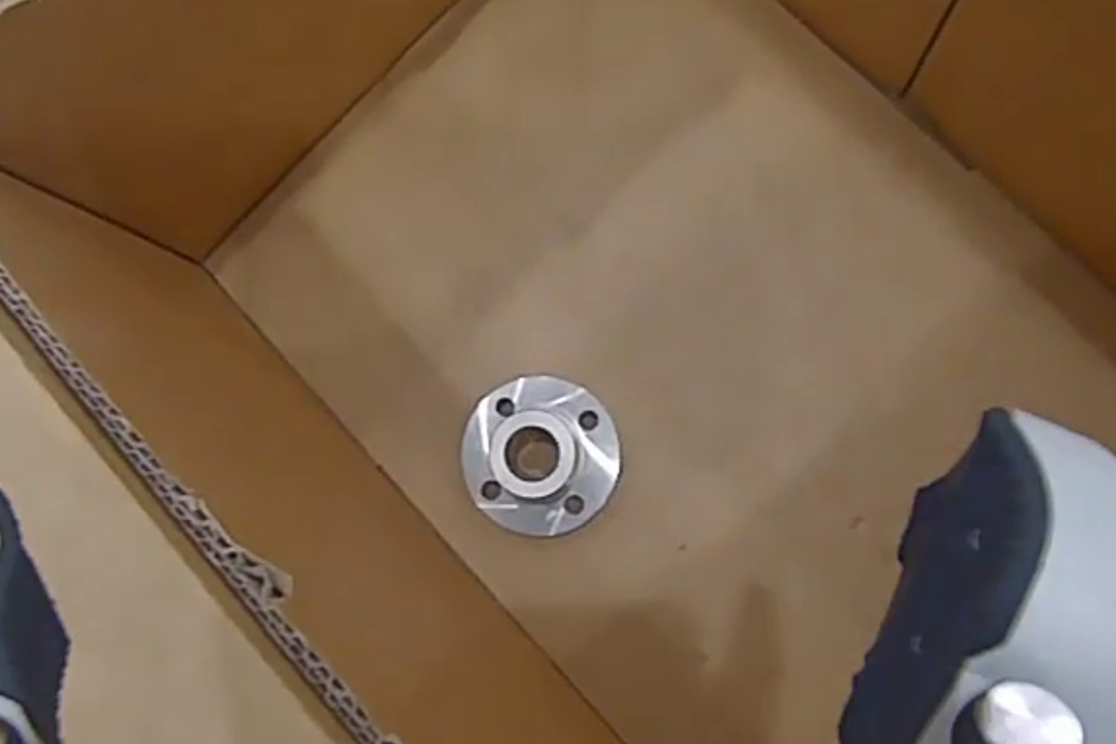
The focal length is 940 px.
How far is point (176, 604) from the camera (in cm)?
18.6
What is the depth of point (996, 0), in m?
0.234
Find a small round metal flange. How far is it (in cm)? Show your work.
Position in the image: (542, 454)
Edges: (541, 374), (541, 536)
Size in pixels = 536 - 374 = 162 px
Real size: about 5.6 cm
Distance = focal length * real size / size in pixels = 940 * 5.6 / 162 = 32.5 cm
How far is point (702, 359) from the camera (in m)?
0.323
